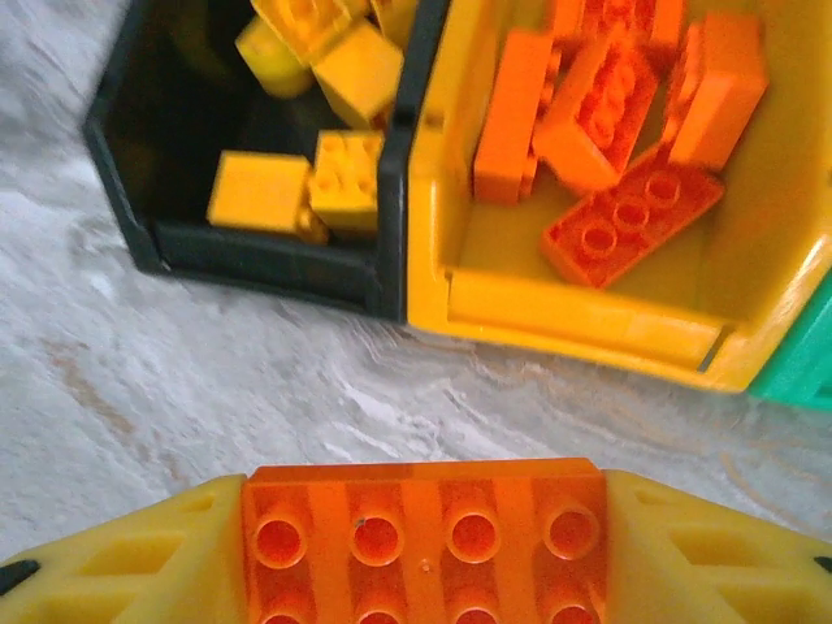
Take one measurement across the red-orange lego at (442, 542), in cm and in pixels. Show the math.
True span ≈ 5.8 cm
Edge pixels: (245, 545), (605, 540)
Apparent span = √((605 - 245)² + (545 - 540)²) = 360 px
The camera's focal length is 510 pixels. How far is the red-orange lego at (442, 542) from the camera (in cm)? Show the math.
Depth = focal length × true span / apparent span = 510 × 5.8 / 360 = 8.2 cm
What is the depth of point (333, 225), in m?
0.22
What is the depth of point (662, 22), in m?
0.21
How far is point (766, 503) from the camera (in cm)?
18.9
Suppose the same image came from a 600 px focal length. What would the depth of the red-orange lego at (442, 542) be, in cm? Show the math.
Depth = focal length × true span / apparent span = 600 × 5.8 / 360 = 9.7 cm
